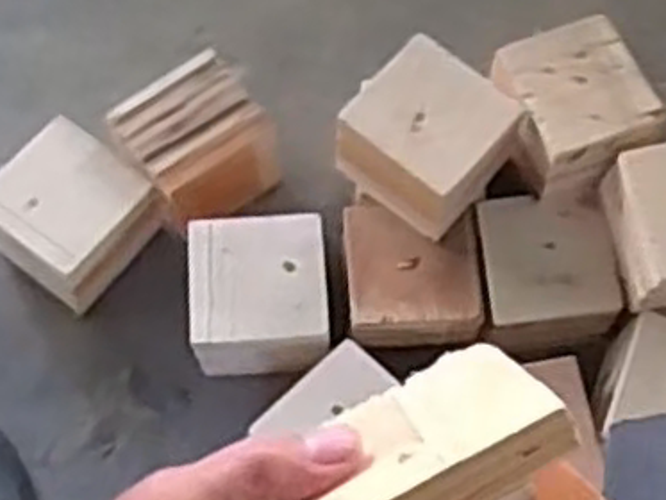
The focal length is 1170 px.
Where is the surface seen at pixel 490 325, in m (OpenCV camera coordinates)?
(0.109, 0.053, 0.807)

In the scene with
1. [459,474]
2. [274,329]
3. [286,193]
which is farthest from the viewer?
[286,193]

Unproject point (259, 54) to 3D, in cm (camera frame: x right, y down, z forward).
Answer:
(-6.1, -16.5, 99.2)

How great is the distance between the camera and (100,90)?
0.986 meters

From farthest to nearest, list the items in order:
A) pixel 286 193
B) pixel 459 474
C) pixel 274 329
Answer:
pixel 286 193
pixel 274 329
pixel 459 474

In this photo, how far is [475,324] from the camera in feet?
2.635

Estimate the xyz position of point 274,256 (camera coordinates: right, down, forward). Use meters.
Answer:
(-0.040, 0.004, 0.810)

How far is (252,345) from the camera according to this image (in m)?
0.818

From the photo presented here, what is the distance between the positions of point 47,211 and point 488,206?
312mm

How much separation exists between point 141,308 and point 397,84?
0.850ft

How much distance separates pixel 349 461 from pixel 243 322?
427 mm

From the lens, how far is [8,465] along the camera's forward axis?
0.822 meters

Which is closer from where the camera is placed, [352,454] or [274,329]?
[352,454]

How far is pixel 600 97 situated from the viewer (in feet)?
2.586

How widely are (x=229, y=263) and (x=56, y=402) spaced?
0.559ft

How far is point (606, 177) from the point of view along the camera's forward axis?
81.4cm

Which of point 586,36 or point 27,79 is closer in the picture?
point 586,36

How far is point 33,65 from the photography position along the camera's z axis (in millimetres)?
999

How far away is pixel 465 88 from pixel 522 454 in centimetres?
45.6

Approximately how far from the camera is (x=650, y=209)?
74.7 centimetres

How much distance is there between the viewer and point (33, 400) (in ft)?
2.826

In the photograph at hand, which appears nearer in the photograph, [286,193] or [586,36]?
[586,36]

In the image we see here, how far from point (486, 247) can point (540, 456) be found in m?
0.470
